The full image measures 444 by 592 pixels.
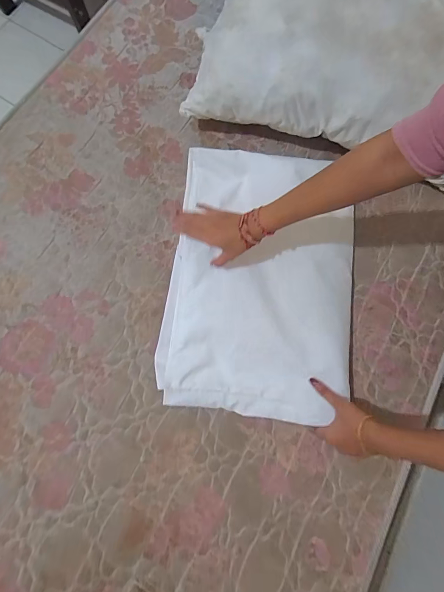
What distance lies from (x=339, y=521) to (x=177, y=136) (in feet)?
2.445

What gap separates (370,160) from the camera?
360 millimetres

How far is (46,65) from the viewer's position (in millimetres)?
1178

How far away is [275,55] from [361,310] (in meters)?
0.487

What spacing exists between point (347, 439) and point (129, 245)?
0.496 metres

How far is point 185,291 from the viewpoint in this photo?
0.637 meters

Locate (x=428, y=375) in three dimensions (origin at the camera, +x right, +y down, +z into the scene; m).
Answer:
(0.372, 0.126, 0.651)

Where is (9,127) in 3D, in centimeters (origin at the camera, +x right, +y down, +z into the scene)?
(-44.5, -35.8, 64.5)

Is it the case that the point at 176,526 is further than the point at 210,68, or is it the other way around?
the point at 176,526

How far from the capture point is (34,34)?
3.819ft

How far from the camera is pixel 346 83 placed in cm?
49.5

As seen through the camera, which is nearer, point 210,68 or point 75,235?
point 210,68

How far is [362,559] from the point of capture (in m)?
0.637

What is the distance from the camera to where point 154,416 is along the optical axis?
0.650 metres

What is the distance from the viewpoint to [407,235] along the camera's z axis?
0.669 meters

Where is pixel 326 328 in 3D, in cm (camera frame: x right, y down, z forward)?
(18.6, 4.4, 62.6)

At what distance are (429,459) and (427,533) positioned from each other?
2.544 ft

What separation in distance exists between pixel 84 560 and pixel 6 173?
0.665 m

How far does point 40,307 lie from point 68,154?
0.997ft

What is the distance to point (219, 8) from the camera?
661 millimetres
